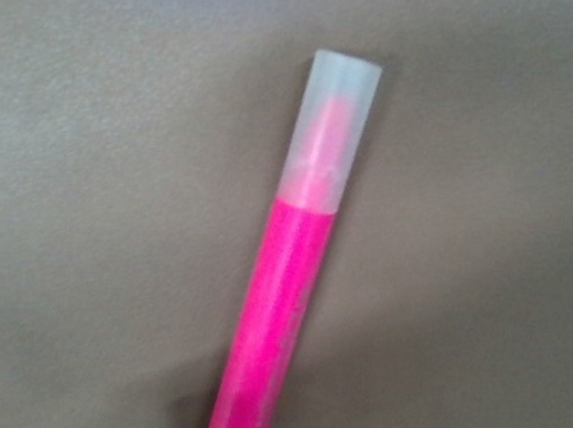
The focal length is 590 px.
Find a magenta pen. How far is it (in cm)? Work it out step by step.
Location: (341, 84)
Endpoints: (250, 284), (308, 301)
Size in pixels = sqrt((308 - 250)^2 + (301 - 284)^2) = 60 px
Actual size: about 1.5 cm
Distance from the camera = focal length * actual size / size in pixels = 590 * 1.5 / 60 = 14.8 cm
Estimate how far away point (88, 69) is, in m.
0.145
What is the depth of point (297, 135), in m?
0.143
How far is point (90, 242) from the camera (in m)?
0.157
